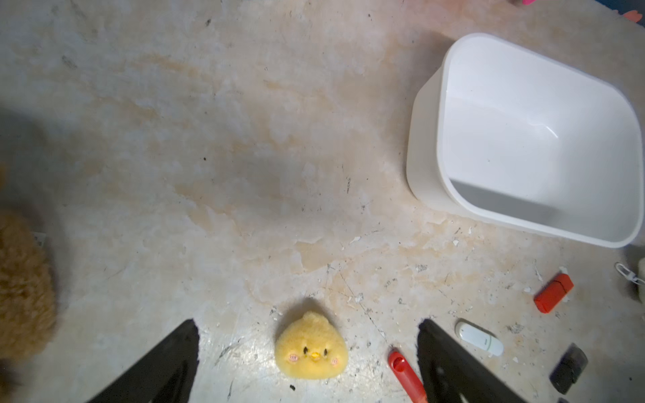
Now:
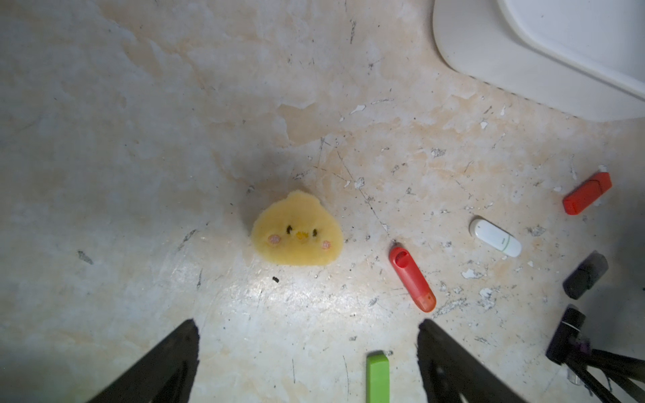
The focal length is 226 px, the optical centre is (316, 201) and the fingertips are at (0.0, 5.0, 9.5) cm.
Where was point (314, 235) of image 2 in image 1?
[325, 354]
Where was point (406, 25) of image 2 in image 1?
[388, 176]
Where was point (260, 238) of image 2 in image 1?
[282, 357]
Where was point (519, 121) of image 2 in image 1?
[484, 237]
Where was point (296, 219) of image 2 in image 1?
[311, 341]
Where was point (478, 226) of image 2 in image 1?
[461, 330]
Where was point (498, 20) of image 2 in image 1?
[446, 194]
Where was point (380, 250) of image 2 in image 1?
[379, 354]
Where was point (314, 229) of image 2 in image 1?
[325, 349]
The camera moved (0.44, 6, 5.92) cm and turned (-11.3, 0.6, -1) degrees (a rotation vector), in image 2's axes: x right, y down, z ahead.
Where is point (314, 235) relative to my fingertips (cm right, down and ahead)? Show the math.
Match in image 1: (325, 354)
Lens distortion: small, but non-square pixels can throw off triangulation
Depth: about 15.1 cm
Right of the camera: about -0.1 cm
Down from the camera: about 2.1 cm
Offset = (right, down, depth) - fingertips = (-0.1, 2.1, 15.1) - (0.0, 5.0, 9.5) = (-0.1, -2.9, 5.6) cm
Is that point where the fingertips would close? no
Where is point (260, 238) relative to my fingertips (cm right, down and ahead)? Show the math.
Match in image 1: (282, 357)
Lens distortion: small, but non-square pixels can throw off triangulation
Depth: about 15.0 cm
Right of the camera: about -3.7 cm
Down from the camera: about 2.3 cm
Offset = (right, down, depth) - fingertips = (-3.7, 2.3, 15.0) - (0.0, 5.0, 9.5) = (-3.7, -2.7, 5.5) cm
Is that point where the fingertips would close? no
